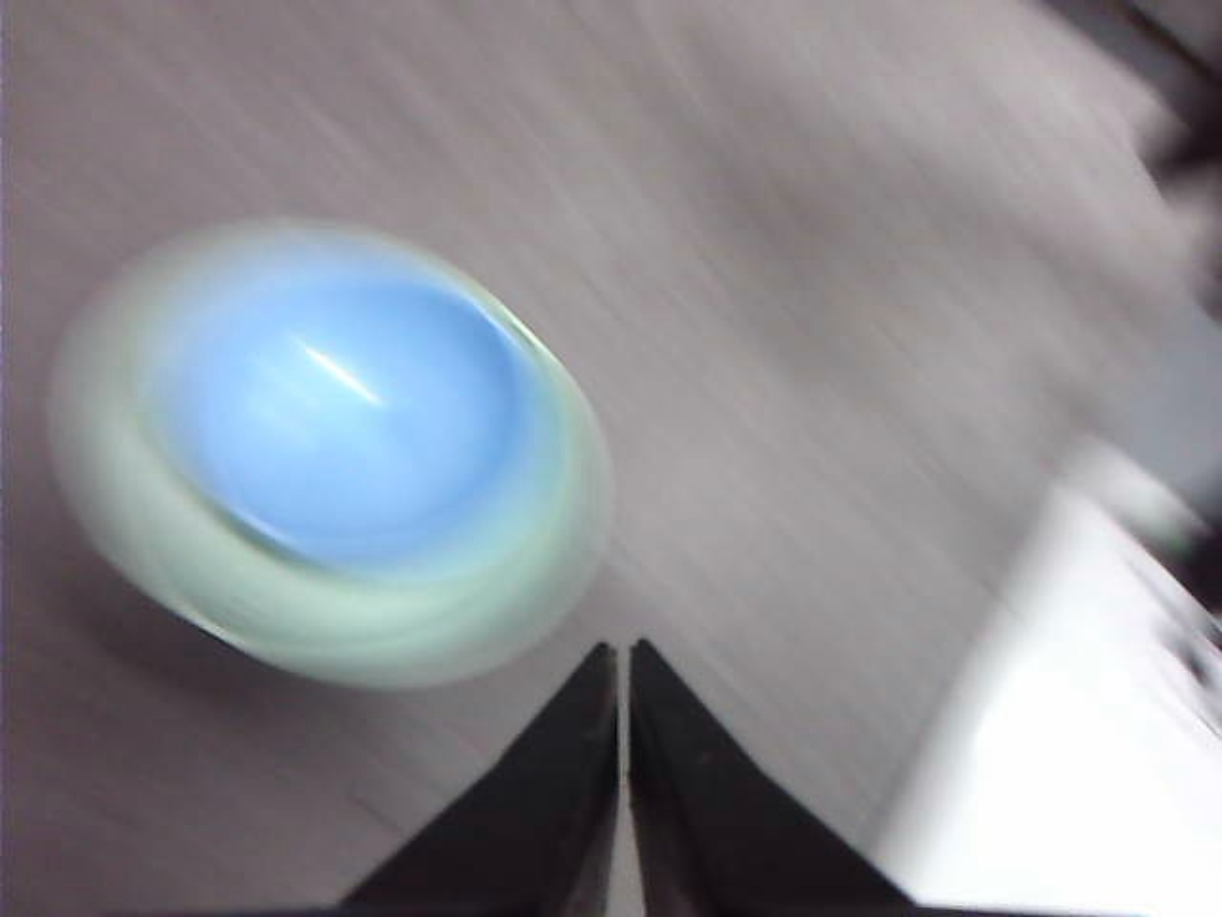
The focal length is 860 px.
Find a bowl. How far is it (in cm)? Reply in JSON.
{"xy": [344, 409], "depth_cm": 35.0}
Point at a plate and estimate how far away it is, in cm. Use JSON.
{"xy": [487, 610], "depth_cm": 36.1}
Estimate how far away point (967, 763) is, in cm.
39.2
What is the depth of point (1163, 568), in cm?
49.0
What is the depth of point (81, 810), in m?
0.292
